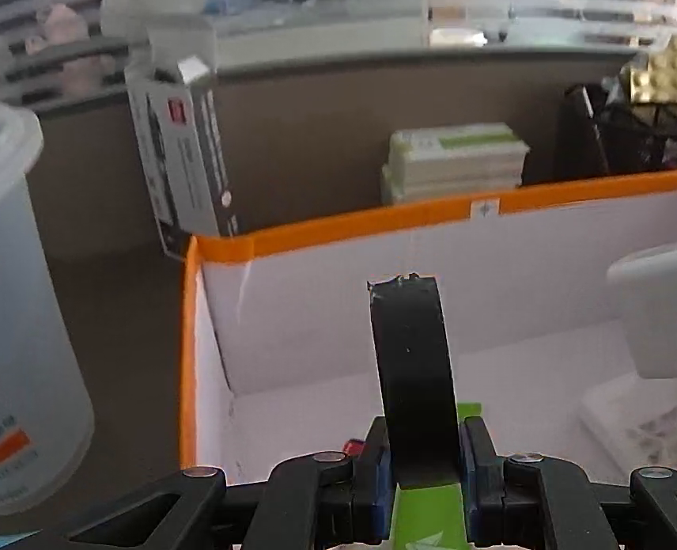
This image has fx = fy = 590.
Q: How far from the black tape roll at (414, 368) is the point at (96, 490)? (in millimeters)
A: 238 millimeters
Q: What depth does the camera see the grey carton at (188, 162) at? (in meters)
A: 0.375 meters
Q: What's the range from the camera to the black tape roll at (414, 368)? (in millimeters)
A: 120 millimeters
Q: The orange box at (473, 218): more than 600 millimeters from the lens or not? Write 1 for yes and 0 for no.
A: 0
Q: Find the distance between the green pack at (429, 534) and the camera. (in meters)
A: 0.229 meters
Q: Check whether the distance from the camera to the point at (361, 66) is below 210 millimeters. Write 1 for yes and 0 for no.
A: 0
